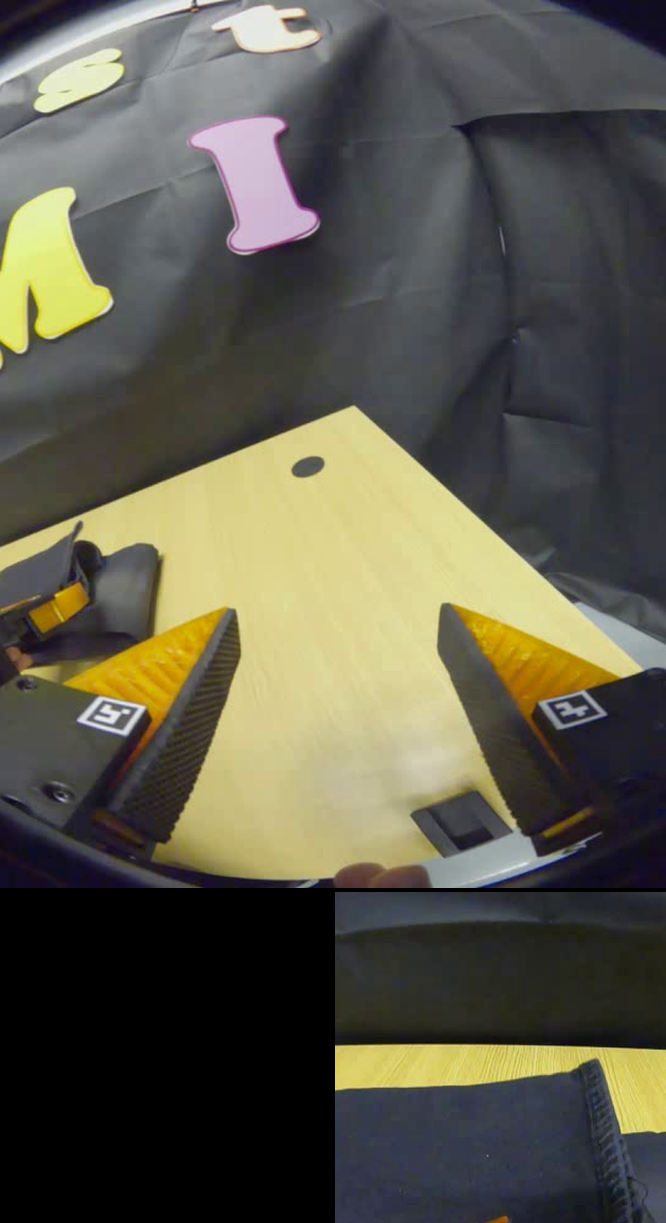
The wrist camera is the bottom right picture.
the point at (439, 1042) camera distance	492 millimetres.
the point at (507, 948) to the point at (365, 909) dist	212 millimetres.
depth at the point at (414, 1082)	385 millimetres.
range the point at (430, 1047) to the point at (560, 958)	218 millimetres.
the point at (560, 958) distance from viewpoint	408 millimetres.
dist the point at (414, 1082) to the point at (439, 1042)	120 millimetres.
